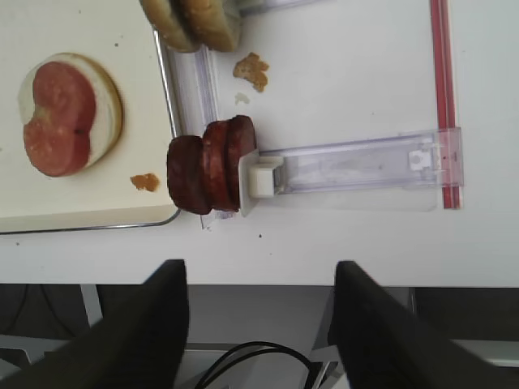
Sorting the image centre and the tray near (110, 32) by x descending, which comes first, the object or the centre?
the centre
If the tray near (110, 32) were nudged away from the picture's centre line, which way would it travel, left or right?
left
